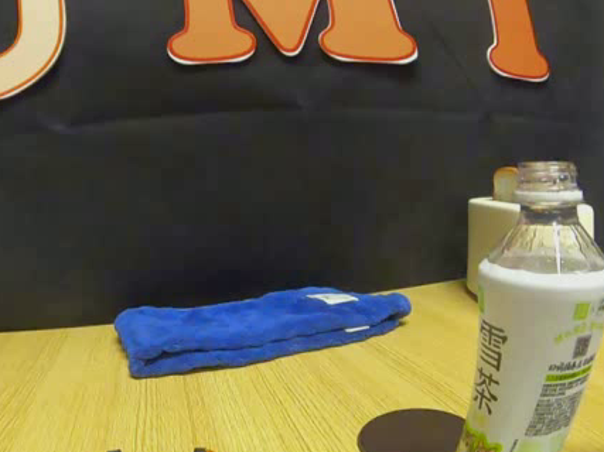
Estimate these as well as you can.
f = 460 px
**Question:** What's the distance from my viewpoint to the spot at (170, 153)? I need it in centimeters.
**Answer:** 63 cm

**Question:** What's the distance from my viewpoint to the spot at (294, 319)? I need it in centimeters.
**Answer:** 57 cm

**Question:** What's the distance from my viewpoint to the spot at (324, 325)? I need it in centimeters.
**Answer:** 57 cm

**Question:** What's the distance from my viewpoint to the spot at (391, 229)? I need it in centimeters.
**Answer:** 72 cm

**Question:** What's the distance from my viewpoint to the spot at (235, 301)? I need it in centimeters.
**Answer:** 69 cm

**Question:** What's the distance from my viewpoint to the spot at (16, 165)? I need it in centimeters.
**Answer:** 57 cm

